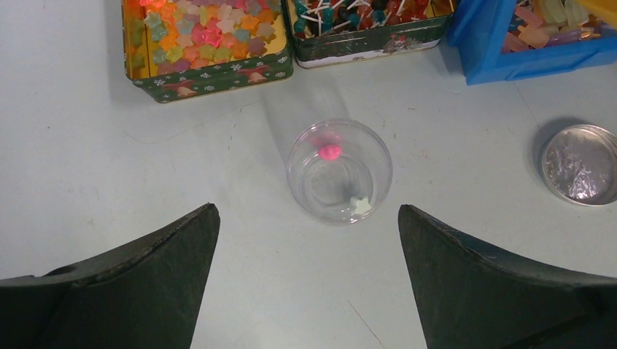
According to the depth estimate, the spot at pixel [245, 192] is 34.5 cm from the camera.
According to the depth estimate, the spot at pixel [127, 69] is 32.0 cm from the camera.
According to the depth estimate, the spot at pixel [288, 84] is 36.7 cm from the camera.
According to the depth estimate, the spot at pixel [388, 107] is 35.4 cm from the camera.
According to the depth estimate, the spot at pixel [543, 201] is 32.5 cm from the camera.
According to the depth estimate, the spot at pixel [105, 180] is 35.7 cm from the camera.
